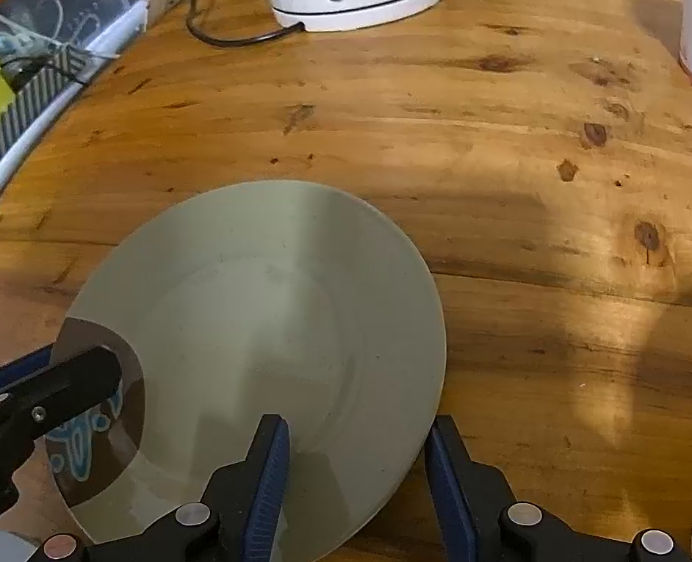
<question>Could you tell me how far apart the spot at (229, 304) and the spot at (683, 155) really are?
A: 6.1 centimeters
B: 22.6 centimeters
C: 11.7 centimeters</question>
<answer>B</answer>
<question>Tell me the distance from the camera to the spot at (683, 155).
A: 10.4 centimeters
B: 17.5 centimeters
C: 29.5 centimeters</question>
<answer>B</answer>
<question>From the camera's point of view, how much farther is the spot at (668, 56) than the spot at (690, 303)?
A: 17.3 centimeters
B: 8.6 centimeters
C: 35.1 centimeters</question>
<answer>B</answer>
<question>I'd like to know the distance between the spot at (152, 149) and the spot at (626, 184).
A: 26.8 centimeters
B: 52.9 centimeters
C: 37.7 centimeters</question>
<answer>A</answer>
